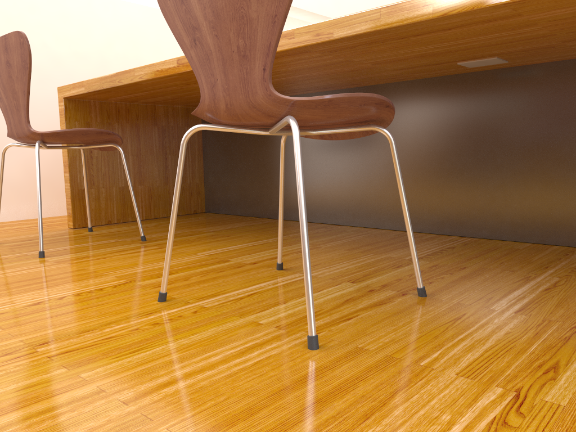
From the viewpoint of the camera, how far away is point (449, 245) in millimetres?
1592

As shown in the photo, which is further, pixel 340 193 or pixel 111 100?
pixel 111 100

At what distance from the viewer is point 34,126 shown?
2.57 m

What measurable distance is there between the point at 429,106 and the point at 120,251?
1173mm

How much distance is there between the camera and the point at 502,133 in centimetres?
162

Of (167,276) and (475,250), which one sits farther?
(475,250)

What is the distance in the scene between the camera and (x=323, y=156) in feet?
6.94

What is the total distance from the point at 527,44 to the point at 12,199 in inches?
93.8

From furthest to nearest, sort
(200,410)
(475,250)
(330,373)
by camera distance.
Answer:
1. (475,250)
2. (330,373)
3. (200,410)

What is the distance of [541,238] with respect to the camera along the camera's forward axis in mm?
1572

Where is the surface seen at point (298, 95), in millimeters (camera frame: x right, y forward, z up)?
(45, 2175, 524)

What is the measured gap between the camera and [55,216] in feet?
8.80

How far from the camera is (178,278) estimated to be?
1.24 meters

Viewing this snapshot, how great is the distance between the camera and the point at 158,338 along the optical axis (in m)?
0.83

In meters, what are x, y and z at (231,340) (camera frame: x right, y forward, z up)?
(-0.09, 0.82, -0.20)

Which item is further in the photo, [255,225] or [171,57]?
[171,57]

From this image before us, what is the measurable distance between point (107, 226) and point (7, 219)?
67cm

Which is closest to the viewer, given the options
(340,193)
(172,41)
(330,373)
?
(330,373)

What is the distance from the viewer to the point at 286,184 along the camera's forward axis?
2.28 m

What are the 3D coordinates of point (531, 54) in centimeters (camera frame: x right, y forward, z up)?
(68, 138, 45)

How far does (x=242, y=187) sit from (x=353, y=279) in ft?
4.50

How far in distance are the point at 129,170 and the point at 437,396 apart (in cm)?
202

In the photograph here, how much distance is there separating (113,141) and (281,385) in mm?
1392
